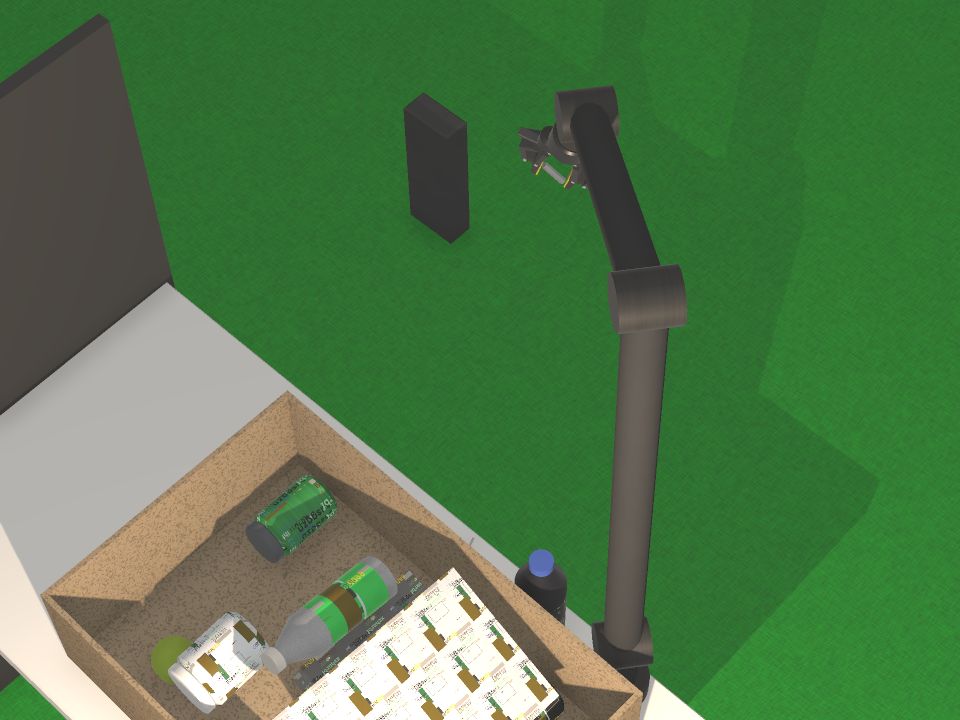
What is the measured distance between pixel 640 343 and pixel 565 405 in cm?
155.9

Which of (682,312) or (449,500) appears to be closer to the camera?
(682,312)

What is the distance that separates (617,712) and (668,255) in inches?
58.63

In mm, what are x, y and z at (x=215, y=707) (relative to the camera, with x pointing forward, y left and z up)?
(2369, 327, -430)

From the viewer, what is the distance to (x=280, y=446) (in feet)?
8.173

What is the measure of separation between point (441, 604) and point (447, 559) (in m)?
0.138

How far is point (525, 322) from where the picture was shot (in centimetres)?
345.1

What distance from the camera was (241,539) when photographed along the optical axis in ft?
8.201

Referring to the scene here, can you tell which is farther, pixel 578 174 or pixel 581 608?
pixel 581 608

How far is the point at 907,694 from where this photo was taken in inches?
119.72

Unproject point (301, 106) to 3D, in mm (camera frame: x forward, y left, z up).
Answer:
(3745, 349, 496)

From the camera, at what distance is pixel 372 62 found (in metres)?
3.807

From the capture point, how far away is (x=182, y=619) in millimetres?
2436

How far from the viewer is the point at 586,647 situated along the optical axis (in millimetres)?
2225

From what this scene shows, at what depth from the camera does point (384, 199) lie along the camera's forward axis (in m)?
3.613

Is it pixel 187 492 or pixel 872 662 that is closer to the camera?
pixel 187 492

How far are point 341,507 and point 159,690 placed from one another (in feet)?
1.108
